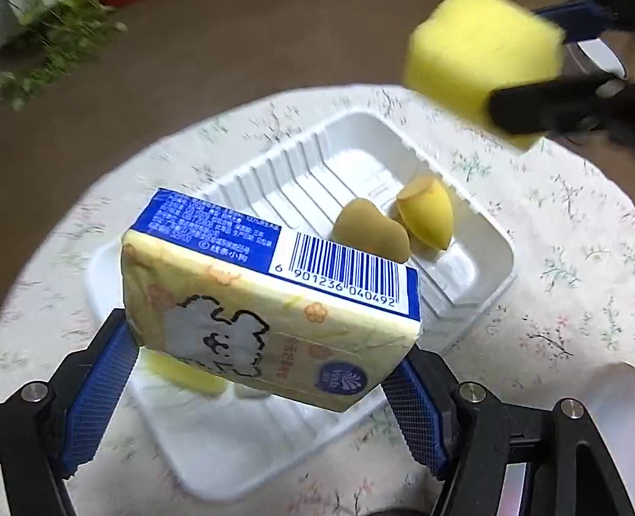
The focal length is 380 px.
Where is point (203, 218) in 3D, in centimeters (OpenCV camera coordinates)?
(-2.7, -0.9, 8.7)

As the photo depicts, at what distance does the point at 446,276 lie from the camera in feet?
0.919

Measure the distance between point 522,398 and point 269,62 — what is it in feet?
3.730

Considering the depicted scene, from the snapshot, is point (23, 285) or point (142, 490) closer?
point (142, 490)

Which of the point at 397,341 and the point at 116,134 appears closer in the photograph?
the point at 397,341

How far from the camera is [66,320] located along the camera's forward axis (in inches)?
9.78

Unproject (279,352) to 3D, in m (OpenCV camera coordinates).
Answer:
(-0.009, 0.024, 0.093)

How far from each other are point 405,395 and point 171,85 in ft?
3.905

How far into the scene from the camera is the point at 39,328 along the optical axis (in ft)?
0.797

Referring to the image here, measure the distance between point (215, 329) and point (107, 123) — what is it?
44.45 inches

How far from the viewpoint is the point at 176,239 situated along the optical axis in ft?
0.261

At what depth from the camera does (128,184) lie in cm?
30.3

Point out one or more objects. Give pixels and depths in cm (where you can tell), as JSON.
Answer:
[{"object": "flowery round worktop", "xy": [592, 266]}, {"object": "tissue pack", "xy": [273, 316], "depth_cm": 8.4}, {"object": "white plastic tray", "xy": [482, 266], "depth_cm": 27.8}]

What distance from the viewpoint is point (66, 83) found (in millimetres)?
1039

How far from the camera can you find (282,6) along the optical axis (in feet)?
4.047

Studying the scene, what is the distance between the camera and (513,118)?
4.44 inches

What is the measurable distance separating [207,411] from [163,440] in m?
0.040

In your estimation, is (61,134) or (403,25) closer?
(61,134)
